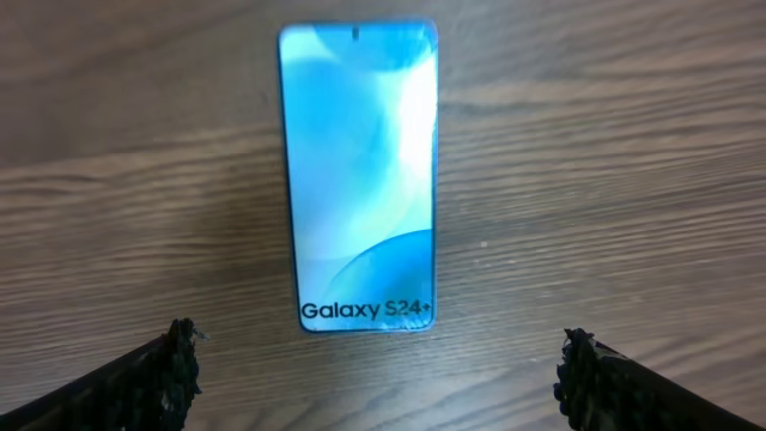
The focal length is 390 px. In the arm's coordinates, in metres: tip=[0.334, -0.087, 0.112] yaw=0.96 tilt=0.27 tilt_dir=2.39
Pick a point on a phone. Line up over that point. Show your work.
Phone: pixel (357, 66)
Where the gripper would land: (374, 242)
Gap right in the picture ≈ -0.009 m
Gap up in the picture ≈ 0.086 m
Picture right, in the arm's axes = (cos(yaw), sin(yaw)) = (cos(0.96), sin(0.96)) = (0.574, 0.819)
Picture up, in the arm's axes = (-sin(yaw), cos(yaw)) = (-0.819, 0.574)
Move = gap right × picture right + gap up × picture up = -0.009 × (0.574, 0.819) + 0.086 × (-0.819, 0.574) = (-0.076, 0.042) m
Goal = tip + move = (0.334, -0.087) + (-0.076, 0.042) = (0.258, -0.045) m
Length of the move = √((-0.076)² + 0.042²) = 0.087 m
Lined up before moving (within 0.02 m)? 0.087 ≥ 0.02, so no
